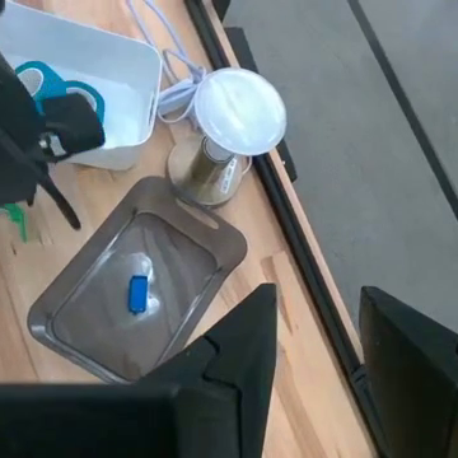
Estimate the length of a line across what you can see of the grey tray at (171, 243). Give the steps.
Real size ≈ 21.2 cm
Opposite edges: (80, 365), (191, 206)
Apparent size = √((191 - 80)² + (365 - 206)²) = 194 px
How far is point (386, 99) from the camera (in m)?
2.115
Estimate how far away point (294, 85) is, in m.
1.891
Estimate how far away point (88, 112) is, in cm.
36.8
